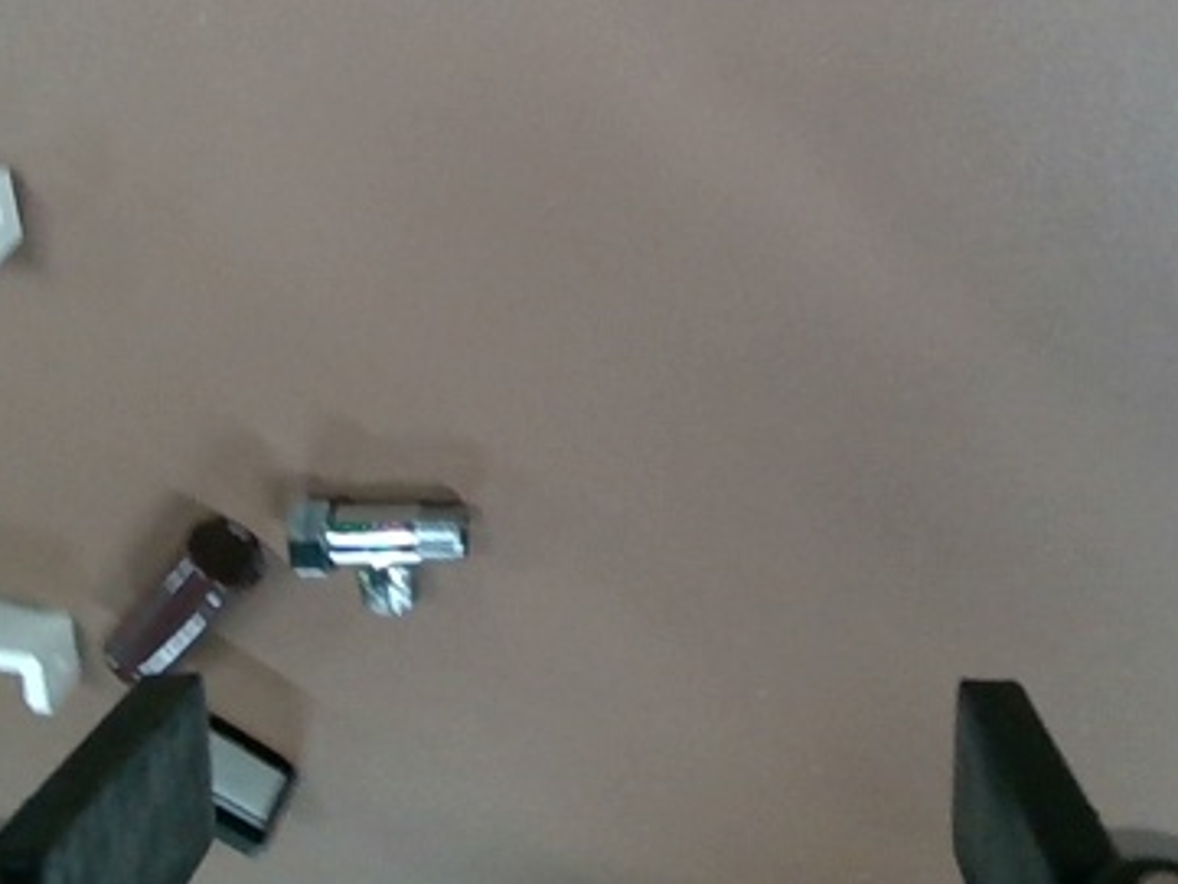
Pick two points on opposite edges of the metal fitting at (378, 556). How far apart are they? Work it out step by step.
Real size ≈ 5.7 cm
Edges: (287, 554), (460, 558)
Apparent size = sqrt((460 - 287)^2 + (558 - 554)^2) = 173 px
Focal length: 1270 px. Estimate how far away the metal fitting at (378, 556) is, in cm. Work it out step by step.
Distance = focal length * real size / apparent size = 1270 * 5.7 / 173 = 41.8 cm
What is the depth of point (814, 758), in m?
0.474
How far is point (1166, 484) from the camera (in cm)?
42.0
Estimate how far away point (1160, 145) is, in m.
0.374
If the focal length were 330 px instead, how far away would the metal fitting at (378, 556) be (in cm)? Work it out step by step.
Distance = focal length * real size / apparent size = 330 * 5.7 / 173 = 10.9 cm
